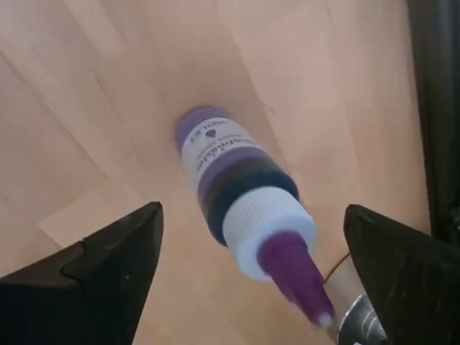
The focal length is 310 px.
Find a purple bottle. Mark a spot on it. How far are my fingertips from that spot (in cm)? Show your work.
Where the fingertips would meet: at (256, 226), depth ~ 10.9 cm
Purple bottle: at (261, 224), depth ~ 8.9 cm
Forward = object depth - fingertip depth = 8.9 - 10.9 = -2.0 cm
Right of the fingertips ~ -0.1 cm
Down from the fingertips ~ -0.4 cm
Straight-line distance = sqrt(forward**2 + right**2 + down**2) = sqrt((-2.0)**2 + (-0.1)**2 + (-0.4)**2) = 2.0 cm
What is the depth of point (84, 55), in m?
0.140
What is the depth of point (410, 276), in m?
0.076
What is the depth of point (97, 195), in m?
0.171
